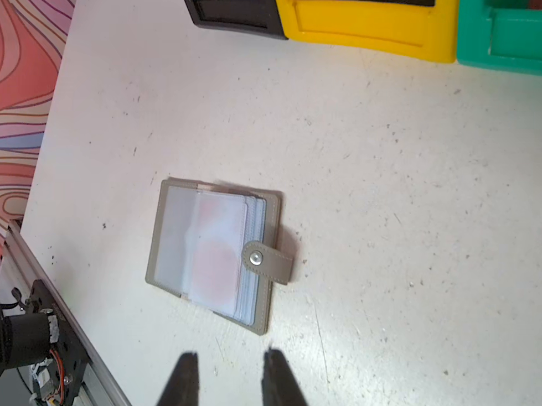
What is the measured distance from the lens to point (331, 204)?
0.277m

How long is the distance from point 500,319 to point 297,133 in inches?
6.63

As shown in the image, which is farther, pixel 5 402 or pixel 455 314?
pixel 5 402

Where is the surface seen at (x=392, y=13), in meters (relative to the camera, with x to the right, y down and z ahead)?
(0.068, -0.102, 0.211)

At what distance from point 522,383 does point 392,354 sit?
0.207ft

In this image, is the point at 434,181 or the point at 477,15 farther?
the point at 434,181

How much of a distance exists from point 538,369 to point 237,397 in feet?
0.682

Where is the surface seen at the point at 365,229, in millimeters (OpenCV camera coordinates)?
(61, 15, 261)

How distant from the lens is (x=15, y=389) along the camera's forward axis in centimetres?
59.8

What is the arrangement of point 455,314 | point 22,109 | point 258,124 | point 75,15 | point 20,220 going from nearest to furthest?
point 455,314 → point 258,124 → point 75,15 → point 22,109 → point 20,220

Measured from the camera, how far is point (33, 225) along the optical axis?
0.627 metres

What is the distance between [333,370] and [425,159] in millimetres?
144

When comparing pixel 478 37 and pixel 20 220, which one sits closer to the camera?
pixel 478 37

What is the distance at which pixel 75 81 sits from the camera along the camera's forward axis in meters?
0.576

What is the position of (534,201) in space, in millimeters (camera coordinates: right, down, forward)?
(133, -3, 208)

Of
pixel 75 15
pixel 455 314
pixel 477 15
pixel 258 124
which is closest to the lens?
pixel 477 15

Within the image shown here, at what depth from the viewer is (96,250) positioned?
48.2cm

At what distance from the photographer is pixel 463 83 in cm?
23.0

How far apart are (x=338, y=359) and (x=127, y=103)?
37.8 centimetres

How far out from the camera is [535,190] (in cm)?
20.8

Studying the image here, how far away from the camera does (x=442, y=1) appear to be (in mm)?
185

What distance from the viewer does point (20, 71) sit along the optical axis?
633mm

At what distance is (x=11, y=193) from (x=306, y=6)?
2.346 ft
